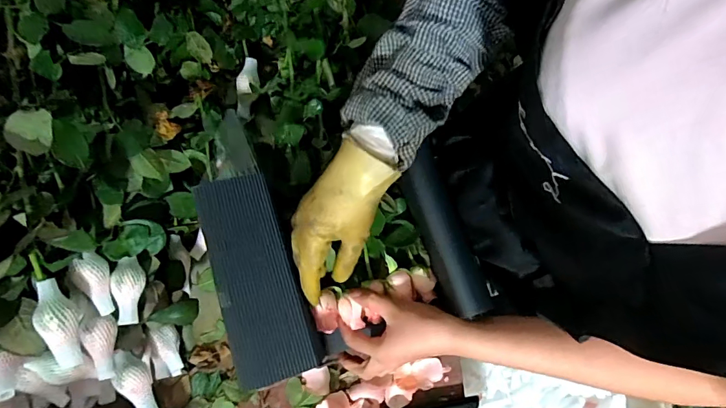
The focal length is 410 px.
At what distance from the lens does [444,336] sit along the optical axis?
1.376 feet

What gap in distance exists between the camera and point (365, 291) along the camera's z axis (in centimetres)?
47.5

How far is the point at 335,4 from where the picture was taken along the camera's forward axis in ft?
1.978

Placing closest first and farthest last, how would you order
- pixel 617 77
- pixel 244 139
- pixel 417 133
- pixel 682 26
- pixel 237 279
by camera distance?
pixel 682 26, pixel 617 77, pixel 417 133, pixel 237 279, pixel 244 139

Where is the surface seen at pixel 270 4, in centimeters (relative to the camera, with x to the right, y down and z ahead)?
(-13.8, -29.9, 62.5)

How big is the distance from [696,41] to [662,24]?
0.016 meters

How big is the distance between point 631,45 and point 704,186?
0.258ft

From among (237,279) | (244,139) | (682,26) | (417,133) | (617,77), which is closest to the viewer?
(682,26)

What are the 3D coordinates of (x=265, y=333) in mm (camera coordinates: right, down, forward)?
(-97, 131, 414)

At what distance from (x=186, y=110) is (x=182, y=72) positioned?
0.109m

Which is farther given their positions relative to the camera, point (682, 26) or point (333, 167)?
point (333, 167)

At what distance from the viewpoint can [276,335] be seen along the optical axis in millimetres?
417

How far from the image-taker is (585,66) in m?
0.219

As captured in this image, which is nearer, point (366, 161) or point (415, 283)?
point (366, 161)

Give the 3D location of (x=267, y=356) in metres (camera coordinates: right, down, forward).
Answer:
(-0.093, 0.149, 0.403)

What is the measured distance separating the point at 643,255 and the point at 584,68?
4.20 inches

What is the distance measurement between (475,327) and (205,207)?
0.305 m

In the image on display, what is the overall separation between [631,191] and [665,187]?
0.016 metres

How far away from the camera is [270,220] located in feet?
1.531

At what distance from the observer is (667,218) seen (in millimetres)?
216

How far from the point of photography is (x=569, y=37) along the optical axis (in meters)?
0.224

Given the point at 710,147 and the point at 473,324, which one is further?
the point at 473,324

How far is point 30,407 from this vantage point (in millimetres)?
457
